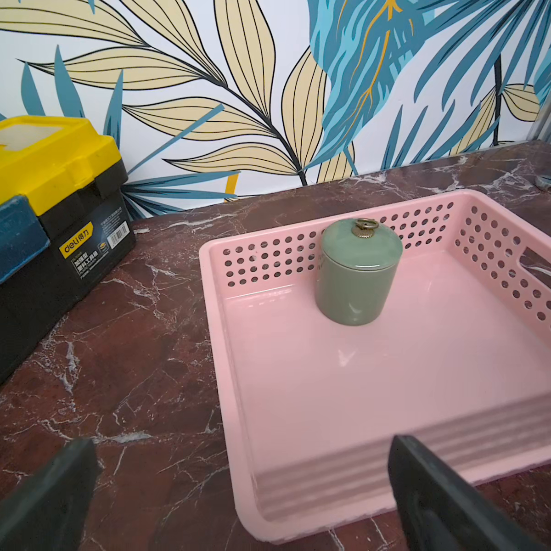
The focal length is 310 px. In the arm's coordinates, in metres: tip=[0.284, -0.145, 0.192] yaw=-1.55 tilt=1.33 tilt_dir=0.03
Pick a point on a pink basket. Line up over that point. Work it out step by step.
Pink basket: pixel (515, 360)
Where the gripper would land: (250, 535)
Gap right in the picture ≈ 0.263 m
Gap up in the picture ≈ 0.138 m
Picture right, in the arm's axes = (cos(yaw), sin(yaw)) = (cos(-1.55), sin(-1.55)) = (0.021, -1.000)
Picture up, in the arm's axes = (-sin(yaw), cos(yaw)) = (1.000, 0.021)
Move = gap right · picture right + gap up · picture up = 0.263 · (0.021, -1.000) + 0.138 · (1.000, 0.021) = (0.144, -0.260) m
Target = tip + move = (0.284, -0.145) + (0.144, -0.260) = (0.428, -0.405) m
Length of the move = √(0.144² + (-0.260)²) = 0.297 m
Lined up before moving (within 0.02 m)? 0.297 ≥ 0.02, so no
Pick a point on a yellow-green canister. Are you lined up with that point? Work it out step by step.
Yellow-green canister: pixel (359, 255)
Where the gripper would land: (250, 535)
Gap right in the picture ≈ 0.112 m
Gap up in the picture ≈ 0.198 m
Picture right, in the arm's axes = (cos(yaw), sin(yaw)) = (cos(-1.55), sin(-1.55)) = (0.021, -1.000)
Picture up, in the arm's axes = (-sin(yaw), cos(yaw)) = (1.000, 0.021)
Move = gap right · picture right + gap up · picture up = 0.112 · (0.021, -1.000) + 0.198 · (1.000, 0.021) = (0.200, -0.108) m
Target = tip + move = (0.284, -0.145) + (0.200, -0.108) = (0.484, -0.253) m
Length of the move = √(0.200² + (-0.108)²) = 0.227 m
Lined up (within 0.02 m)? 0.227 ≥ 0.02, so no
